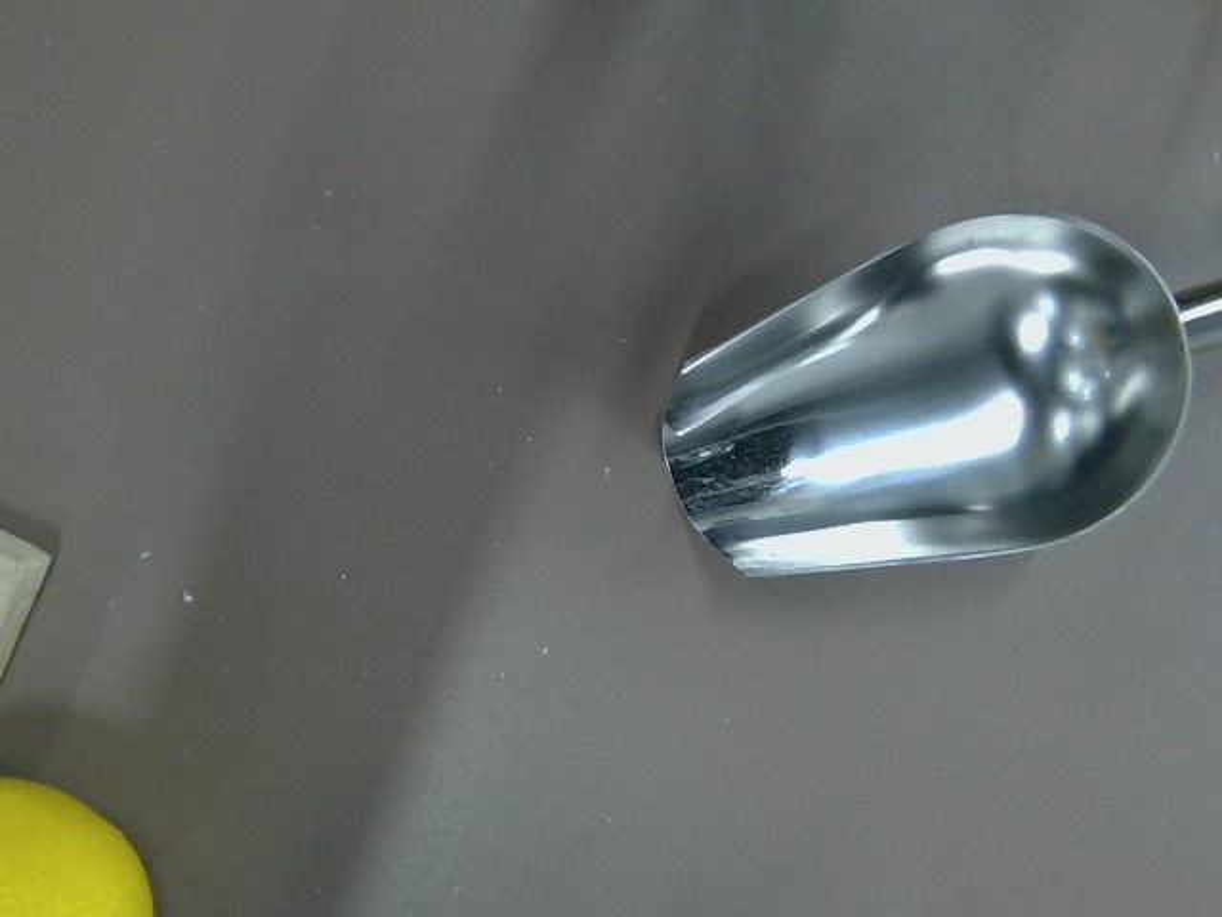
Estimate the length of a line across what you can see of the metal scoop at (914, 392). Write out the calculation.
True size: about 14.7 cm
Endpoints: (665, 415), (1188, 368)
Size in pixels = sqrt((1188 - 665)^2 + (415 - 368)^2) = 525 px
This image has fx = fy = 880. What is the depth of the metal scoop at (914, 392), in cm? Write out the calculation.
Depth = focal length * true size / size in pixels = 880 * 14.7 / 525 = 24.6 cm
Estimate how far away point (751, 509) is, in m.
0.28
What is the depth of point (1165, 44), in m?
0.28
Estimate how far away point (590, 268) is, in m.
0.29
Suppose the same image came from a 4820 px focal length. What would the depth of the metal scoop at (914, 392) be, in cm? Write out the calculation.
Depth = focal length * true size / size in pixels = 4820 * 14.7 / 525 = 135.0 cm
